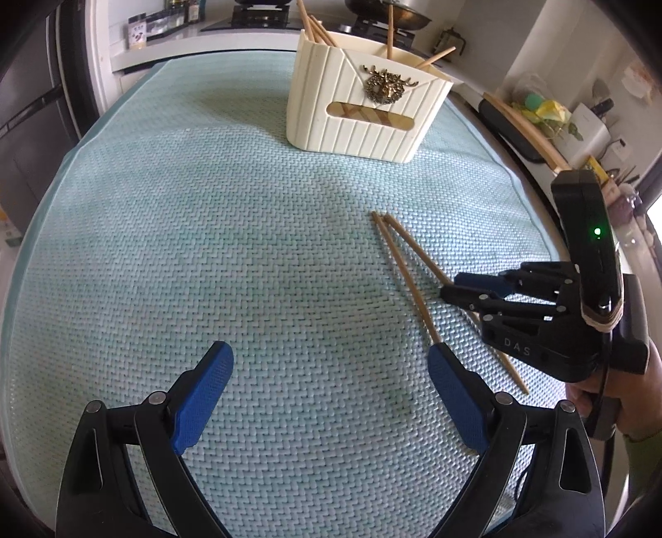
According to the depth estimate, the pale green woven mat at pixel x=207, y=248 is 18.5cm from the camera.
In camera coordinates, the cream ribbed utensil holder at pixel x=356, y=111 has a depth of 22.3cm.
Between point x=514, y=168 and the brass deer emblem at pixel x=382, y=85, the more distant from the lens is point x=514, y=168.
